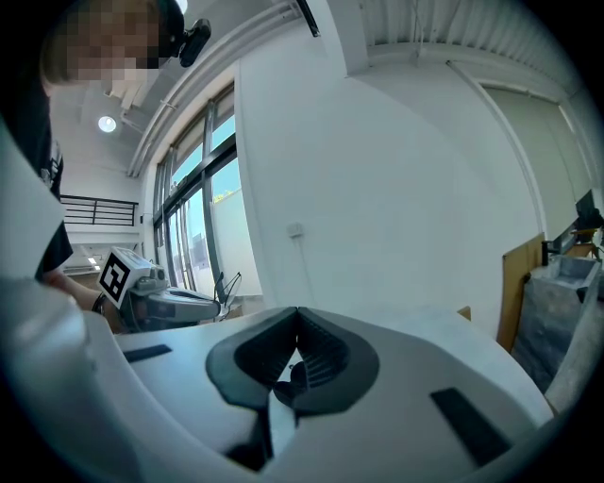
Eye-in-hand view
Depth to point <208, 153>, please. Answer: 1.78 m
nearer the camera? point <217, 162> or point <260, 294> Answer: Point <260, 294>
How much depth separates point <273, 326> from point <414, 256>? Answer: 0.58 m
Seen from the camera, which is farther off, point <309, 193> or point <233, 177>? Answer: Point <233, 177>
